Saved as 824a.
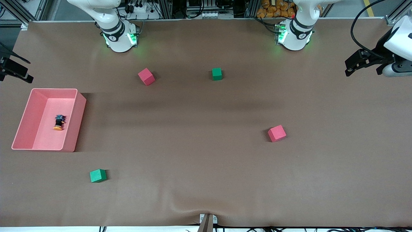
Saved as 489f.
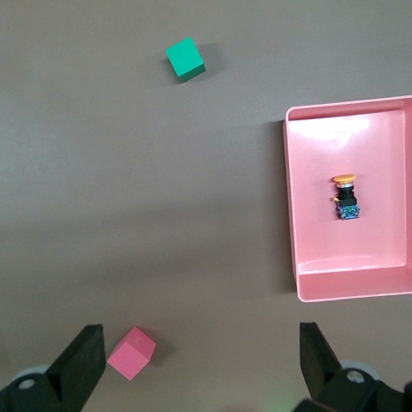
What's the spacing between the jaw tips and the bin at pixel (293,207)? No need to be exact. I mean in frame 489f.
Approx. 40 centimetres
